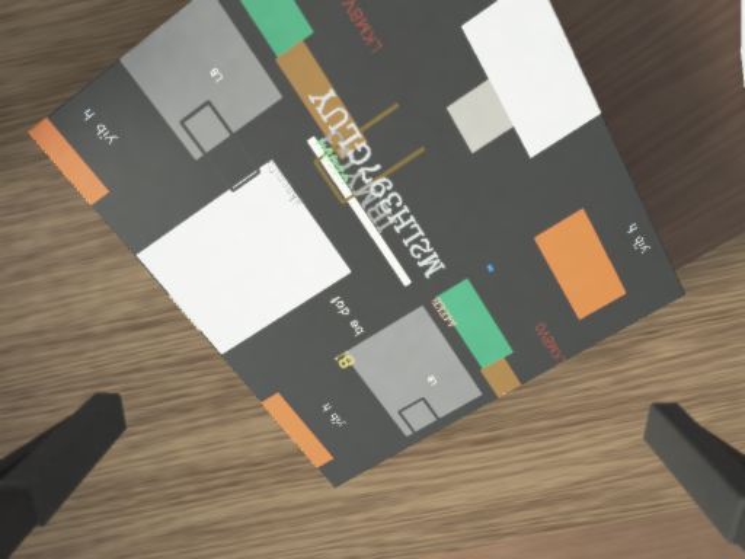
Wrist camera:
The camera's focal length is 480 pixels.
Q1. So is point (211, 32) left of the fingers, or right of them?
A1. Point (211, 32) is positioned to the gripper's left.

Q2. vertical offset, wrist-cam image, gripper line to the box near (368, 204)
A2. The TCP, moving up or down in the tool frame to center on the box, needs to go 0.025 metres up.

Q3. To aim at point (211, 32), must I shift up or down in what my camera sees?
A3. Seen from the hand camera, aiming at point (211, 32) calls for a shift up.

